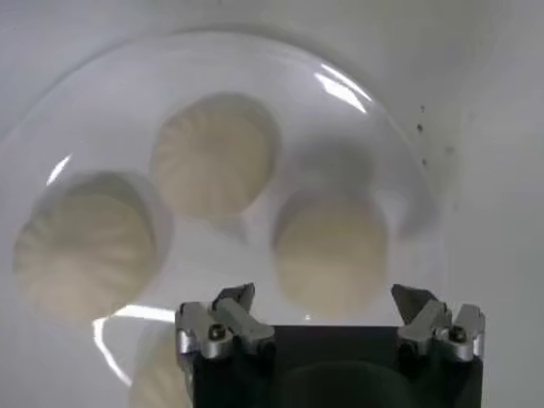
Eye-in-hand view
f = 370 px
The distance between the lens and the surface at (514,247) is 0.282 meters.
The surface at (102,135) has a depth from the camera of 0.261 meters.
Between the surface at (514,247) and the surface at (102,135), the distance is 0.324 meters.
Of the surface at (290,356) and the surface at (265,102), the camera is farther from the surface at (265,102).
The direct distance between the surface at (290,356) and the surface at (263,244) works out to 0.129 meters.
The camera sees the surface at (263,244) at a depth of 0.270 meters.
From where the picture was taken, the surface at (297,129) is about 0.274 meters away.
